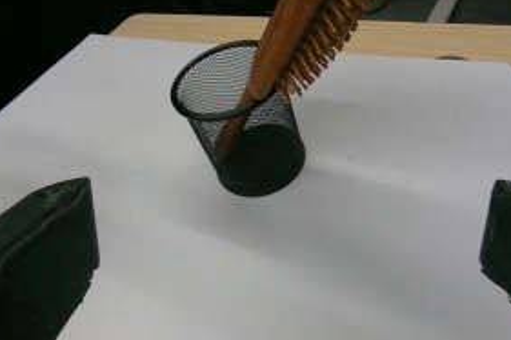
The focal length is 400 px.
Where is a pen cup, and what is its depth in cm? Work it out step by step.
Location: (259, 164)
Edges: (203, 53), (278, 188)
Size in pixels = √((278 - 203)² + (188 - 53)²) = 154 px
Real size ≈ 12.6 cm
Depth = focal length · real size / size in pixels = 400 · 12.6 / 154 = 32.7 cm
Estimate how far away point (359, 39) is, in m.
0.48
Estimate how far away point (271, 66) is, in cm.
22.5
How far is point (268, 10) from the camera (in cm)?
171.6
